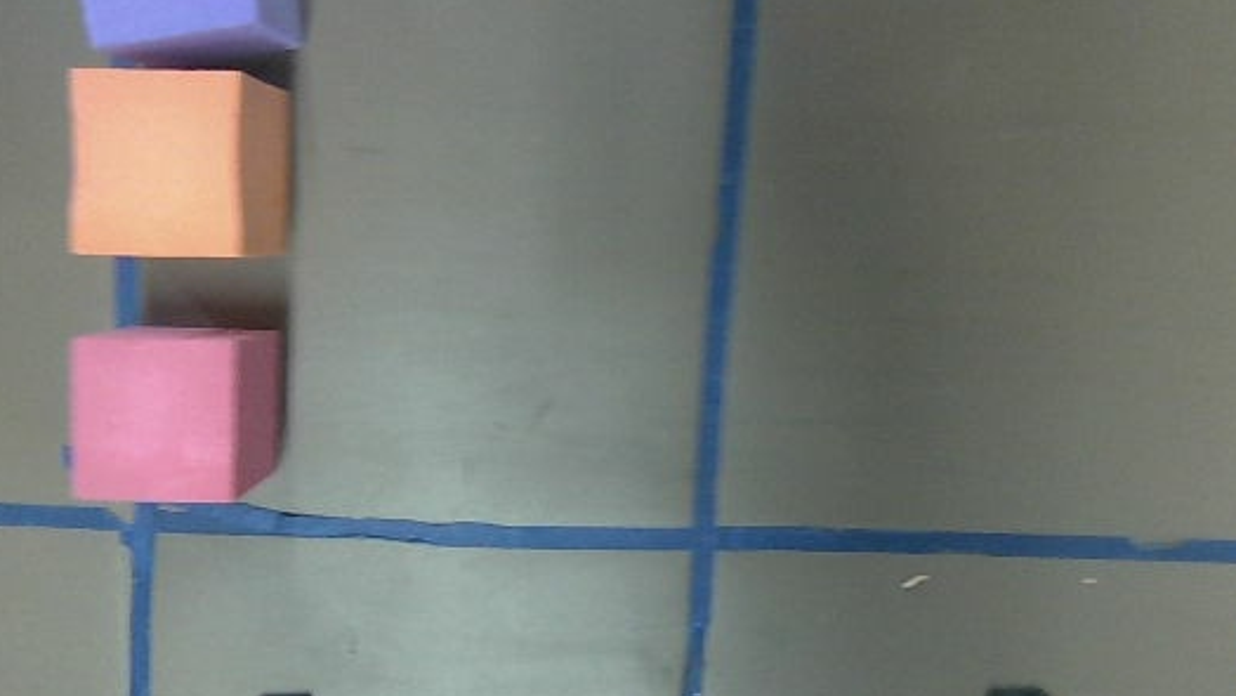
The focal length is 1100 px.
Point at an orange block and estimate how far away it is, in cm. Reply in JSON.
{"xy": [180, 149], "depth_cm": 38.0}
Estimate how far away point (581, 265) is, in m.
0.44
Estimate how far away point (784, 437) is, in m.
0.45
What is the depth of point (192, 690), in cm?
47.7
